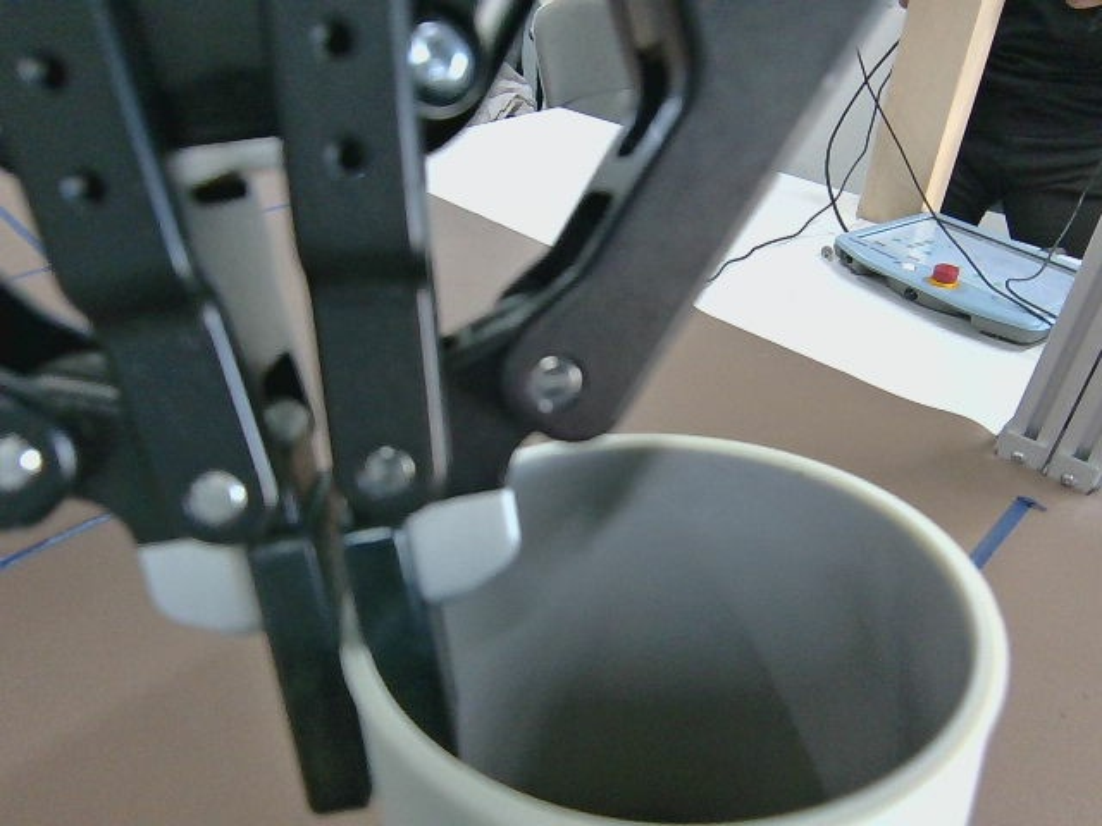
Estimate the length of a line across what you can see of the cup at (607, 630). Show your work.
Actual span ≈ 8.2 cm
Opposite edges: (346, 630), (1004, 630)
Span in pixels = 1004 − 346 = 658 px
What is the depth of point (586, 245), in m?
0.089
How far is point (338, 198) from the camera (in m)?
0.079
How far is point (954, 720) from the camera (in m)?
0.089
